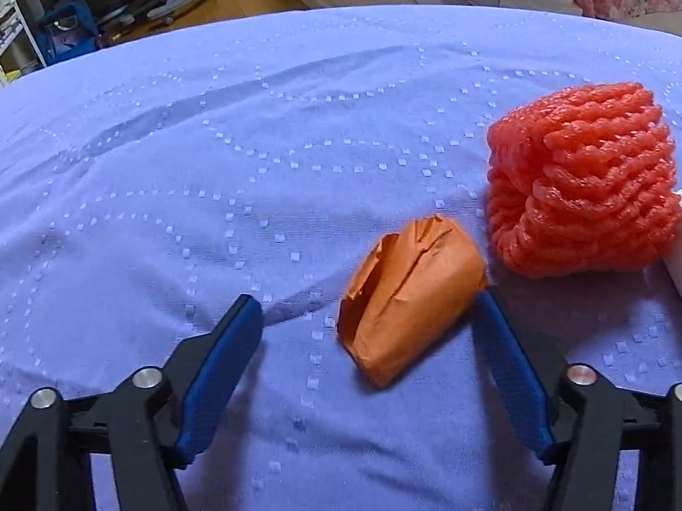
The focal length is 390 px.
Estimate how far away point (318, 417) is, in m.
0.104
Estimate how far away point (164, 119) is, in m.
0.202
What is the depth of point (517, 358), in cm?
8.0
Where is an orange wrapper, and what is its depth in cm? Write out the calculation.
Location: (423, 273)
Edge pixels: (369, 254), (443, 333)
Span in pixels = sqrt((443 - 369)^2 + (333 - 254)^2) = 108 px
Real span ≈ 3.3 cm
Depth = focal length * real span / span in pixels = 390 * 3.3 / 108 = 11.9 cm
